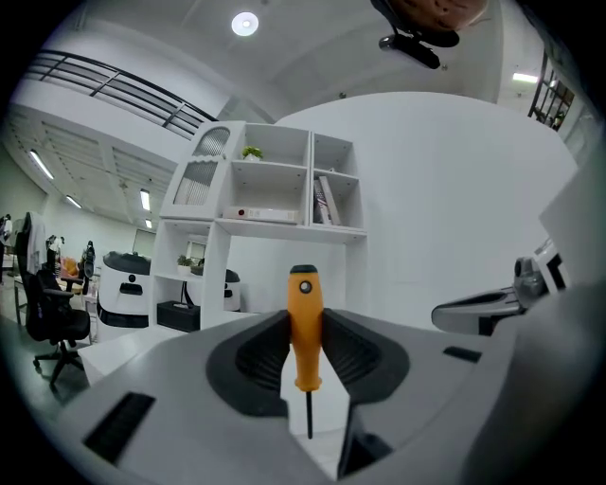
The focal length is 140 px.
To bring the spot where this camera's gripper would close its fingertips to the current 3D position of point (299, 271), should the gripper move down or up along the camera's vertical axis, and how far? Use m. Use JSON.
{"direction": "up", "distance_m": 0.034}

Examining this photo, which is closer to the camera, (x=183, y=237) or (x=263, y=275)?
(x=183, y=237)

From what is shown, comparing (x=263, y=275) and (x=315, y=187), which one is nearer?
(x=315, y=187)

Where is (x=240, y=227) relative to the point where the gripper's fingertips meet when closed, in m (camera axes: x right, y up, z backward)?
(-0.291, 0.131, -0.508)

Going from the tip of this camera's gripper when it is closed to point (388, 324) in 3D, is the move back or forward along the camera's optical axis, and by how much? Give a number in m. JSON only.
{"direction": "back", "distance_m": 0.044}

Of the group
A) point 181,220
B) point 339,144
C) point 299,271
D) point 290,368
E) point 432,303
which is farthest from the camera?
point 339,144

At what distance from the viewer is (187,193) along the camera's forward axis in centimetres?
53.5

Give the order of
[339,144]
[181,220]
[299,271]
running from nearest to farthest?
1. [299,271]
2. [181,220]
3. [339,144]

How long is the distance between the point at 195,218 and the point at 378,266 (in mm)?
1006

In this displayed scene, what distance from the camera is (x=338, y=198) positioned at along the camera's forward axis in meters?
0.90

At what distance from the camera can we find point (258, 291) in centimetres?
140.0

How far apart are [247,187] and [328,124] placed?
4.327ft

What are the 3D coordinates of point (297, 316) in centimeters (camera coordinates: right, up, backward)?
(-0.4, -5.3, -9.8)

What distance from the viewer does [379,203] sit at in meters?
0.89

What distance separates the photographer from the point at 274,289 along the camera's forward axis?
51.03 inches

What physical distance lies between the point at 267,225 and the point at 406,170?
99.2 cm

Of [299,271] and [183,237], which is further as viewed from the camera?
[183,237]

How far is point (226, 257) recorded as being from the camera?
710 millimetres

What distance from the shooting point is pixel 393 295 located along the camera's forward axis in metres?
0.74

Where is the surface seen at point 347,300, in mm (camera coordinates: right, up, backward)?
(254, -327, -783)

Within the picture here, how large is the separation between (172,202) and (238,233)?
0.35 m

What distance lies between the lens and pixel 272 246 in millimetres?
1405

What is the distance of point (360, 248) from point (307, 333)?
67.6cm

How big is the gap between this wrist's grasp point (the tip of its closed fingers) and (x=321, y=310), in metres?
0.01

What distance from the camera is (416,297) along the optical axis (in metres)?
0.66

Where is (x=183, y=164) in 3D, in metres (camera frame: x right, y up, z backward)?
(-0.614, 0.412, -0.546)

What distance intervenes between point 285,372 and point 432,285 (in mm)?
824
